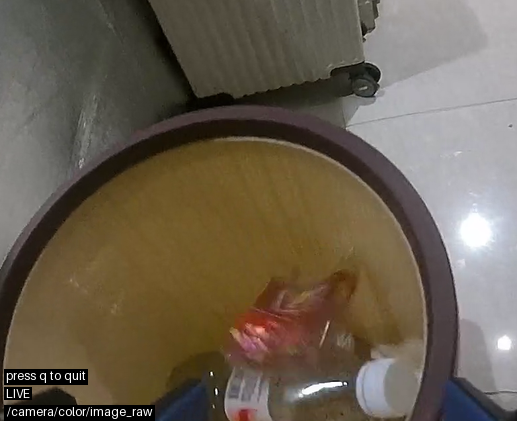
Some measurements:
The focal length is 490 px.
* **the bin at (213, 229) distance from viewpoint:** 0.339 m
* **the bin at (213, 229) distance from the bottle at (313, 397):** 0.132 m
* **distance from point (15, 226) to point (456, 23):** 1.008 m
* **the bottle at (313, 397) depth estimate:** 0.272 m
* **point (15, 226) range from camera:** 0.389 m
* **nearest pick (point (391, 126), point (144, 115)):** point (144, 115)
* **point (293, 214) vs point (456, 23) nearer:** point (293, 214)
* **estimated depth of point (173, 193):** 0.311 m
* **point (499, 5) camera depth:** 1.017 m
